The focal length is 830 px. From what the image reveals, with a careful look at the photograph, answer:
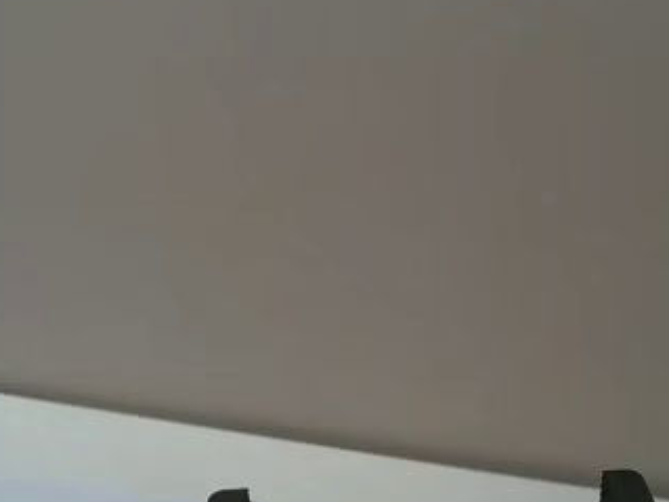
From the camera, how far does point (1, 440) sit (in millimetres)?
486

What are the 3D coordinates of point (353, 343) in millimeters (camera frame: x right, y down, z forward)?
(11, 51, 452)

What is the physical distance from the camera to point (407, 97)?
382mm

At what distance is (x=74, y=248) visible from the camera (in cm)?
48.5

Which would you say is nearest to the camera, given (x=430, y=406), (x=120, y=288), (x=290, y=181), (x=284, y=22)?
(x=284, y=22)

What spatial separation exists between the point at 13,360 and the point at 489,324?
30.6 cm

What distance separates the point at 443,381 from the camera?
445 millimetres

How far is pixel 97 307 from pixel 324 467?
0.539 ft

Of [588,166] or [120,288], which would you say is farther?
[120,288]

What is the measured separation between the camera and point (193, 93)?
1.368 ft

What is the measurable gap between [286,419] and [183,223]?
131 mm

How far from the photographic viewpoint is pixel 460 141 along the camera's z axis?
0.383 meters

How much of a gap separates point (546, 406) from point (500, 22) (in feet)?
0.659

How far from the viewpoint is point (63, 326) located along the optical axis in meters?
0.511

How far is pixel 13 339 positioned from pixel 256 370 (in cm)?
16.2

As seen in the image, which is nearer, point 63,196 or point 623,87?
point 623,87

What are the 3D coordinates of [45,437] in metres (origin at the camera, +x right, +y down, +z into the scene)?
(-0.167, 0.109, 0.487)

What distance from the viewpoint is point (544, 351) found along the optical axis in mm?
417

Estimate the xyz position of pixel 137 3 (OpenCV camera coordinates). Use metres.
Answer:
(-0.092, -0.117, 0.406)

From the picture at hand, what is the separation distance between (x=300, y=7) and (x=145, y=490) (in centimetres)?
25.9

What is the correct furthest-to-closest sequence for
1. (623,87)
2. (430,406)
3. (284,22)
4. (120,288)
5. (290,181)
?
(120,288)
(430,406)
(290,181)
(284,22)
(623,87)

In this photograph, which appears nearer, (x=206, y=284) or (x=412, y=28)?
(x=412, y=28)

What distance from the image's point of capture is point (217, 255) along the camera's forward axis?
45.6 centimetres
